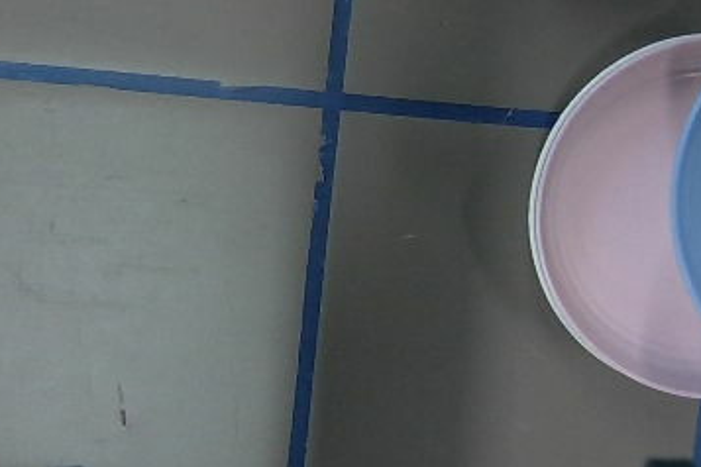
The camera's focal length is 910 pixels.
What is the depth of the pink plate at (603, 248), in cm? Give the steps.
Actual span ≈ 18.4 cm
Edges: (628, 55), (654, 386)
Apparent span = sqrt((654 - 628)^2 + (386 - 55)^2) = 332 px
Depth = focal length * actual span / apparent span = 910 * 18.4 / 332 = 50.4 cm
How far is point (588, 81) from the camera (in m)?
0.520
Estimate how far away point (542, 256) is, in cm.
49.8
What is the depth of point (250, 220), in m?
0.520
